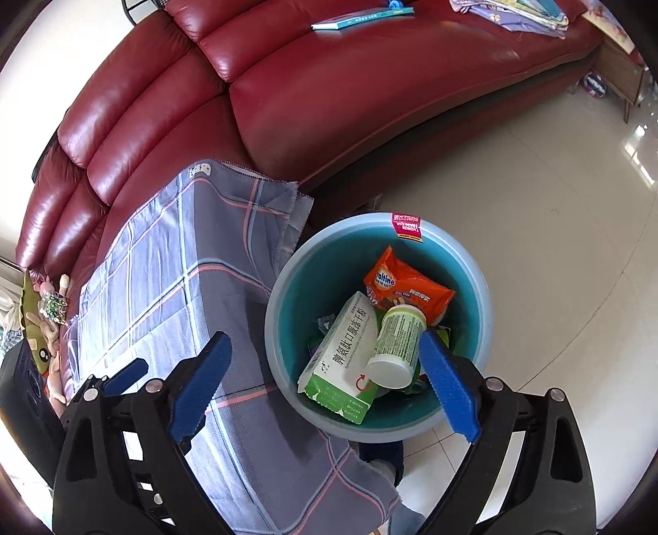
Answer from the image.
- Depth reading at the surface at (487, 382)? Give it in m. Tell me briefly.
- 0.068 m, roughly.
- How far is the surface at (272, 251) from where the picture was taken? Give it in m. Answer in a sentence.
- That's 0.452 m.
- Quick one: depth of the surface at (448, 456)? Give it in m. Tell me briefly.
- Somewhere near 0.458 m.
- How much farther off is the surface at (327, 313) than the surface at (447, 277)? Give it in m. Tell me briefly.
- 0.094 m, approximately.
- What distance is there between the surface at (272, 251) and the surface at (327, 313)? Give it in m. Tell me briefly.
- Somewhere around 0.163 m.
- So how far away from us is the surface at (405, 343) in this picture? Give it in m. Answer in a sentence.
- The camera is 0.243 m from the surface at (405, 343).
- How far into the scene is the surface at (519, 321), counting from the camera? Give it in m. Answer in a sentence.
- It's about 0.504 m away.
- How far apart, point to point, are the surface at (487, 382) and the surface at (405, 343)? Give it in m. Tell me briefly.
- About 0.181 m.
